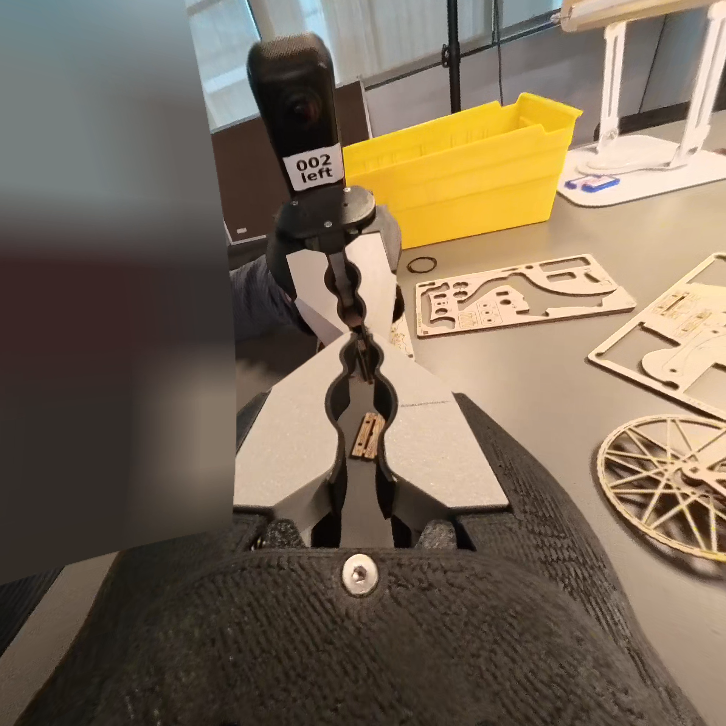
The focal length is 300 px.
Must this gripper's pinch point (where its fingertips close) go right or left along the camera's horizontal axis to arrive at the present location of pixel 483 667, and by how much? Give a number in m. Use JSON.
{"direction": "right", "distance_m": 0.016}

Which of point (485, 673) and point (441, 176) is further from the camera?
point (441, 176)

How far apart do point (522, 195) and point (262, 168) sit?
2.73 meters

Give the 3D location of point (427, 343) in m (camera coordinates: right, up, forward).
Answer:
(0.056, 0.017, 0.268)

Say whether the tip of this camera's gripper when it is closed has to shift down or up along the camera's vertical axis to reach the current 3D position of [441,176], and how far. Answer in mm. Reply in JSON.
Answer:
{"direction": "up", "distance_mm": 189}

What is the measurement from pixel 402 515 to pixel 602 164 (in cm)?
55.7

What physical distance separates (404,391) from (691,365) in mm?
208

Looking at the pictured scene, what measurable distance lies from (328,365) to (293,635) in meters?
0.08

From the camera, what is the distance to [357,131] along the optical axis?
2307mm

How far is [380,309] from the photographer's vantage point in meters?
0.17

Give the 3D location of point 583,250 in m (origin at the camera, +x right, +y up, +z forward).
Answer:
(0.219, 0.112, 0.303)

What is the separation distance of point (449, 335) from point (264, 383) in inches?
6.92

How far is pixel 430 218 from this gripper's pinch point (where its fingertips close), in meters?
0.28

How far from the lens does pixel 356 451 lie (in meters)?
0.20

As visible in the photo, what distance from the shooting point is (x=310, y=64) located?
0.504ft

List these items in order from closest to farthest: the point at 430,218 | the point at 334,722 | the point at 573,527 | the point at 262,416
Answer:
the point at 334,722 < the point at 573,527 < the point at 262,416 < the point at 430,218

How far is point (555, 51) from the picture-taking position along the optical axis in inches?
75.54

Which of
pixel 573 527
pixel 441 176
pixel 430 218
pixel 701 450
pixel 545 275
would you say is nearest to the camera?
pixel 573 527

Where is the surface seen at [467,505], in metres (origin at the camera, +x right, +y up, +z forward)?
(0.022, -0.030, 0.064)

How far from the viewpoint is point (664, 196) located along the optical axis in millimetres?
335

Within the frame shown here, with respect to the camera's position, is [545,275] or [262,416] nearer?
[262,416]

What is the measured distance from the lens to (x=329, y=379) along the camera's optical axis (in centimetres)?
10.3

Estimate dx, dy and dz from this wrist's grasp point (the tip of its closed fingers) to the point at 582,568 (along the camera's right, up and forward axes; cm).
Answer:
(3.9, -5.0, -9.9)

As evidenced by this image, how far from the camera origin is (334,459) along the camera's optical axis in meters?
0.07

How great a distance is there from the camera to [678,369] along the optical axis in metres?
0.19

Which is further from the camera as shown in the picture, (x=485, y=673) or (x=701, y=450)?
(x=701, y=450)

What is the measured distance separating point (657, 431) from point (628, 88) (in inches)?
117.60
